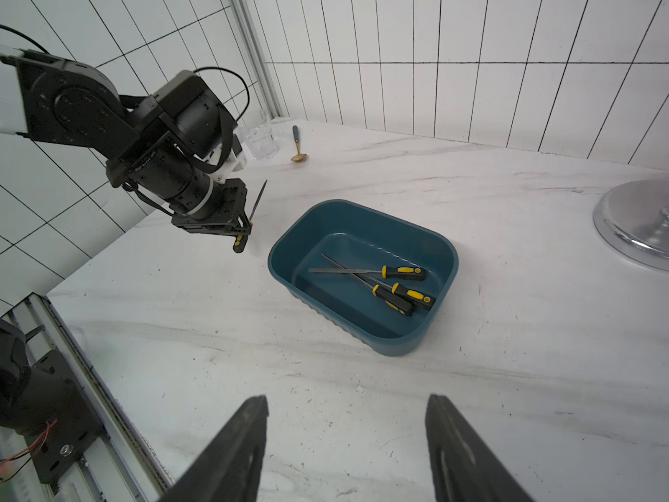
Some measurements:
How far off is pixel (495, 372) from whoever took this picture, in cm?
It's 30.8 cm away.
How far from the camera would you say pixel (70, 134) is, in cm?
It's about 25.9 cm away.
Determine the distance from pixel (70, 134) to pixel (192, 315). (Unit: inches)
The distance is about 11.0 in.
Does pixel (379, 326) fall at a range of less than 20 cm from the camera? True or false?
false
